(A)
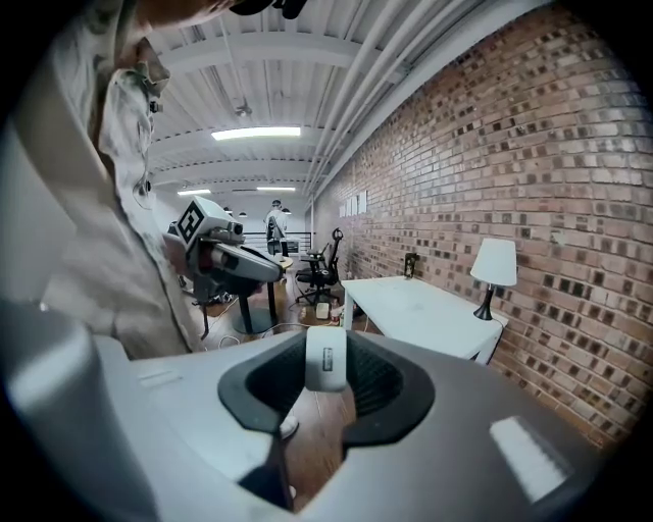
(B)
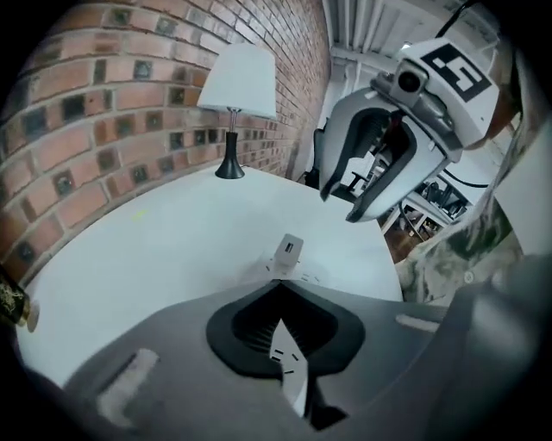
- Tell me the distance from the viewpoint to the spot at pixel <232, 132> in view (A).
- 4.9 ft
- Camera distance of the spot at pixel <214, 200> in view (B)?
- 0.9 ft
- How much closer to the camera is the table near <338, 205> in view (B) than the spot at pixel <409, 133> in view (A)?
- 2.2 ft
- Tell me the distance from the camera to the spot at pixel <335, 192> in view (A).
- 11.0 ft
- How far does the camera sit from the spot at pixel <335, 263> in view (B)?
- 0.6 ft
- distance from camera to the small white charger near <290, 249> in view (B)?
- 0.4 ft
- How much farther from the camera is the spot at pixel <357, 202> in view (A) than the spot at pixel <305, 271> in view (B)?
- 6.7 ft
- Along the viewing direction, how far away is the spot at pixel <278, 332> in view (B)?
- 0.3 ft
